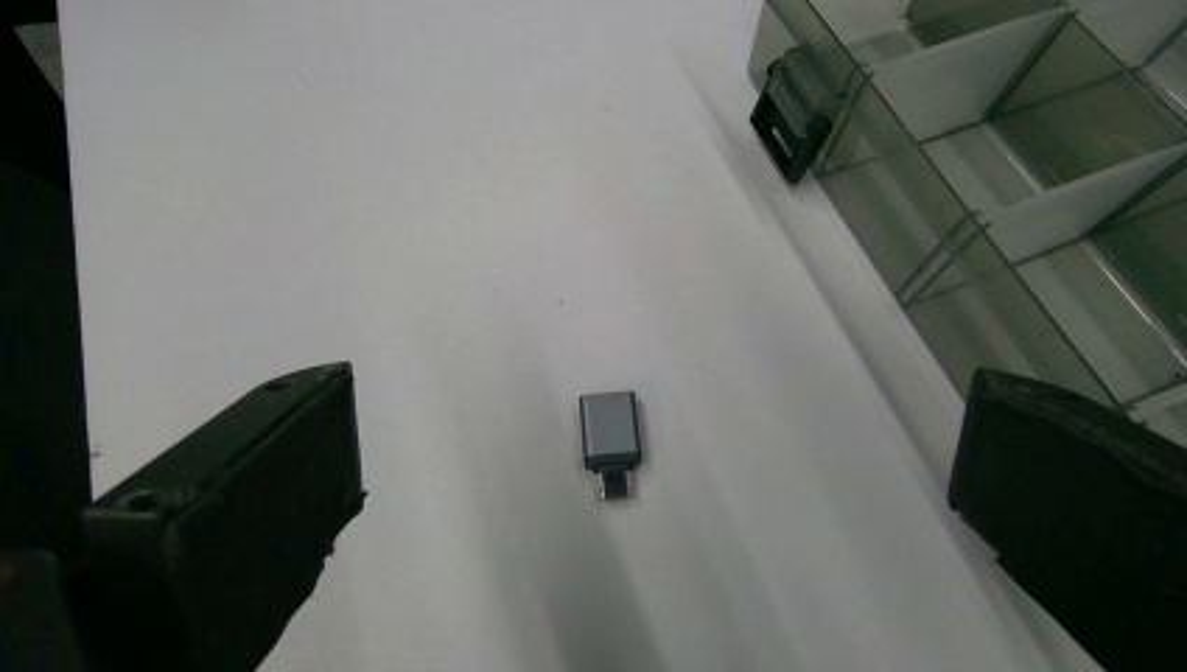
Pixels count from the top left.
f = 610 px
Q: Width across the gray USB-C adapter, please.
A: ~13 mm
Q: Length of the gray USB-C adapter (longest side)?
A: ~26 mm
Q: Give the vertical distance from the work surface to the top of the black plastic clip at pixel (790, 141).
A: ~28 mm
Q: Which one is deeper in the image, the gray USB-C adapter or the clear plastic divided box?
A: The clear plastic divided box
